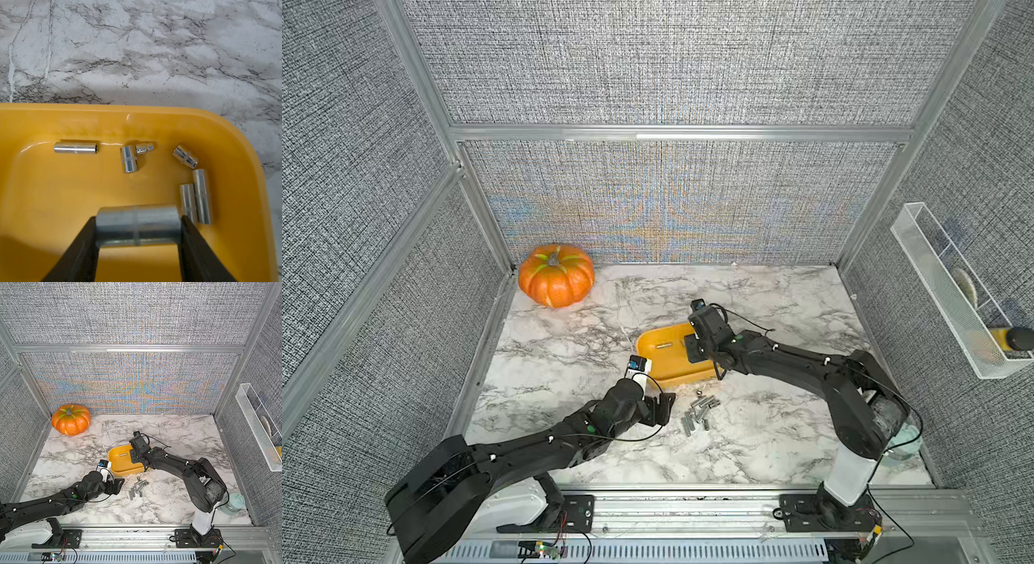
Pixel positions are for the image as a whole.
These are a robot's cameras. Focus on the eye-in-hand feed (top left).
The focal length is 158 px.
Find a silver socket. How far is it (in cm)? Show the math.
Position in the image: (150, 226)
Endpoints: (96, 228), (180, 223)
Span in pixels = sqrt((180 - 96)^2 + (228 - 223)^2) = 84 px
True span ≈ 4.5 cm
Distance from the camera = focal length * true span / span in pixels = 158 * 4.5 / 84 = 8.5 cm
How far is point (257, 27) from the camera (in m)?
0.21
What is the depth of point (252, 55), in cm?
20.5
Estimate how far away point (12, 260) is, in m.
0.16
